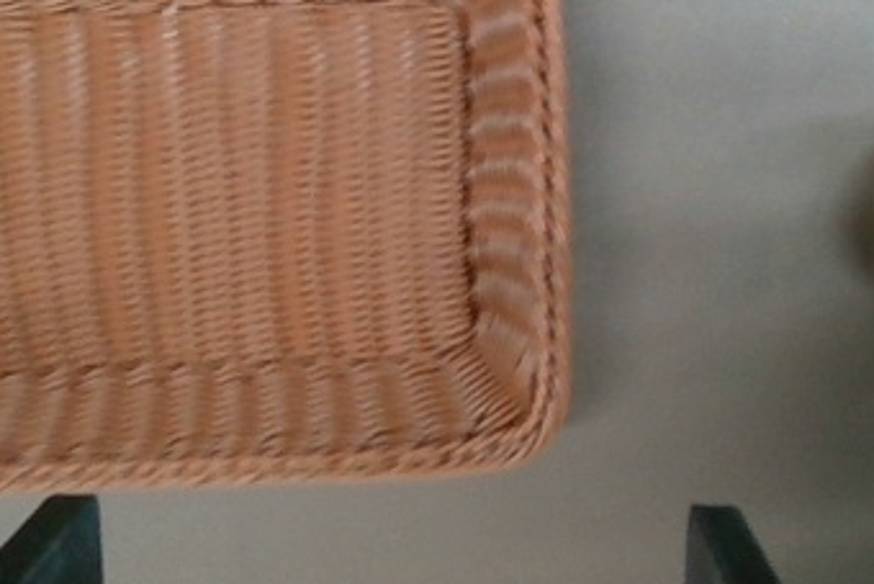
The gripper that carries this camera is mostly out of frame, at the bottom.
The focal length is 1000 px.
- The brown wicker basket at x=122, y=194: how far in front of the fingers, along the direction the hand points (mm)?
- Around 310 mm.
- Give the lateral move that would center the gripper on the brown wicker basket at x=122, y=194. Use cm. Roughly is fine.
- Left: 15 cm.
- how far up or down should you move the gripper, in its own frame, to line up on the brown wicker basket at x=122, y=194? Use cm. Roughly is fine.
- Up: 3 cm.
